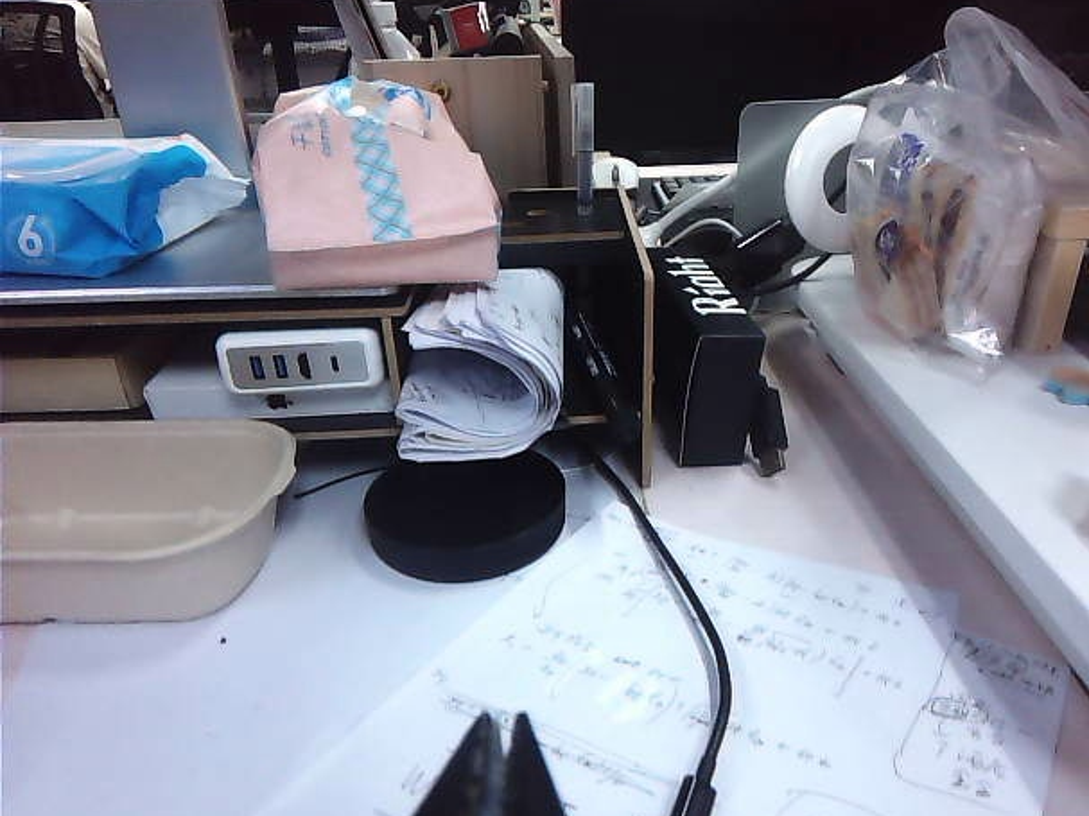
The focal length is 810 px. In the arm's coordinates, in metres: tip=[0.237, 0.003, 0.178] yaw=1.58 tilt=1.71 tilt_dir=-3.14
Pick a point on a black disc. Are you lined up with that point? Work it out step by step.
Black disc: at (463, 513)
Where the gripper would land, going straight down: below the picture
Gap right in the picture ≈ -0.059 m
Gap up in the picture ≈ 0.266 m
Picture right, in the arm's axes = (cos(yaw), sin(yaw)) = (cos(1.58), sin(1.58)) = (-0.009, 1.000)
Picture up, in the arm's axes = (-sin(yaw), cos(yaw)) = (-1.000, -0.009)
Move = gap right × picture right + gap up × picture up = -0.059 × (-0.009, 1.000) + 0.266 × (-1.000, -0.009) = (-0.265, -0.061) m
Goal = tip + move = (0.237, 0.003) + (-0.265, -0.061) = (-0.028, -0.058) m
Length of the move = √((-0.265)² + (-0.061)²) = 0.272 m
Lined up (within 0.02 m)? 0.272 ≥ 0.02, so no
